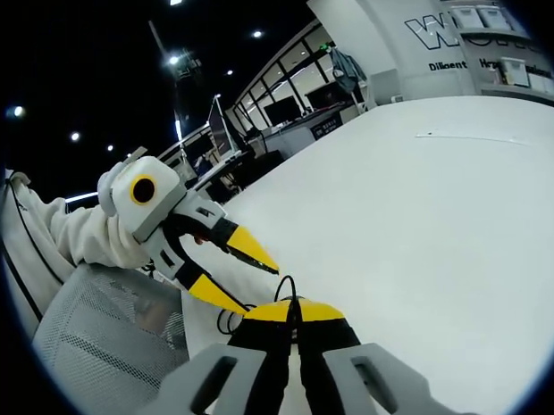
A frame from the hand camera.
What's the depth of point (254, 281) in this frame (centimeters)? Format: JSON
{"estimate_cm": 23}
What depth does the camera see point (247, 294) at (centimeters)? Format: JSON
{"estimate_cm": 21}
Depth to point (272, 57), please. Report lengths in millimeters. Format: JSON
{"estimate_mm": 3269}
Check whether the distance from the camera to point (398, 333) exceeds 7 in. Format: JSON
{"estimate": false}
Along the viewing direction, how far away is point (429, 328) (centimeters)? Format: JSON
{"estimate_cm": 8}
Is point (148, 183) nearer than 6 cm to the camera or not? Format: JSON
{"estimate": false}
